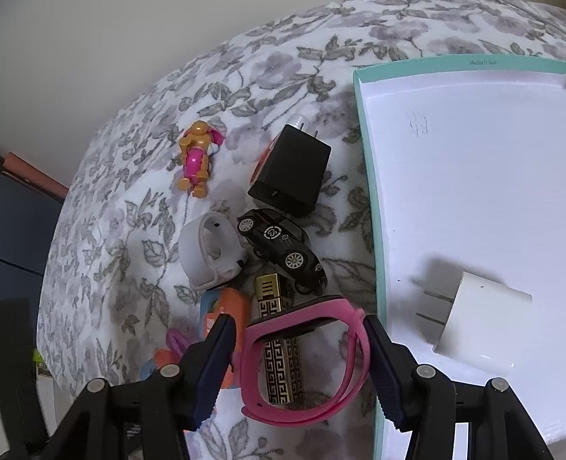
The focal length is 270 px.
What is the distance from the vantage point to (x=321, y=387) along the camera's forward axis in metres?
0.139

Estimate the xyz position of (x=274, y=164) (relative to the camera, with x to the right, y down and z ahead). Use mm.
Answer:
(-5, -41, 163)

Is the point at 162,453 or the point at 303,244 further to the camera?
the point at 303,244

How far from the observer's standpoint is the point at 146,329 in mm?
226

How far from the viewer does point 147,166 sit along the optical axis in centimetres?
33.7

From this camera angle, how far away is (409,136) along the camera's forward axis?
0.169 meters

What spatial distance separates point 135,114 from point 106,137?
0.149 metres

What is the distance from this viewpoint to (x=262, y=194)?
0.175 metres

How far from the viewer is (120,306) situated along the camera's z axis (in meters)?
0.261

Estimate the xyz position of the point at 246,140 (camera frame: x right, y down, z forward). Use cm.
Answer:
(-3.6, -8.8, 25.1)

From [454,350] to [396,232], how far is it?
0.258 feet

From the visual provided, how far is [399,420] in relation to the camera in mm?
57

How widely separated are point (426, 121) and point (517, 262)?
4.67 inches

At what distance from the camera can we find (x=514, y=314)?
0.082 metres

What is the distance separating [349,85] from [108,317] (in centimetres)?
37.3

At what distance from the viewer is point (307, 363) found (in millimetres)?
149

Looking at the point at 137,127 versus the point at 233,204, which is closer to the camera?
the point at 233,204

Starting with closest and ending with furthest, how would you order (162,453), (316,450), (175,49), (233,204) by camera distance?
(162,453) → (316,450) → (233,204) → (175,49)

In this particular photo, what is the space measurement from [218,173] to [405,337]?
0.700ft

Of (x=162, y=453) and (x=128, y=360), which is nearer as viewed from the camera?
(x=162, y=453)

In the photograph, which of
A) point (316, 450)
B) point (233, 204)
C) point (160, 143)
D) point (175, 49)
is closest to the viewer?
point (316, 450)

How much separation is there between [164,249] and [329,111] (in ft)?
0.672

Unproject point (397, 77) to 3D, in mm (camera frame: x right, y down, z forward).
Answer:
(90, -125, 176)
